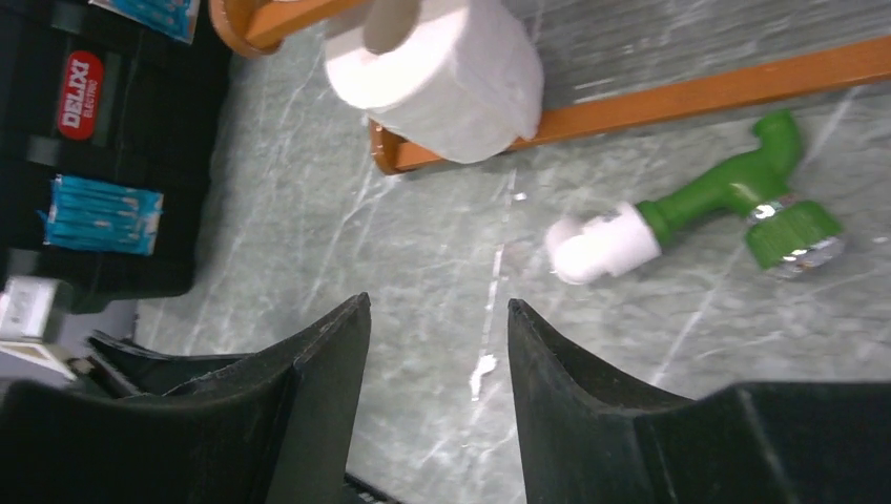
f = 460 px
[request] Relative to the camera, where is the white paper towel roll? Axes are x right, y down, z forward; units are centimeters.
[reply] -1.1, -9.6, 23.0
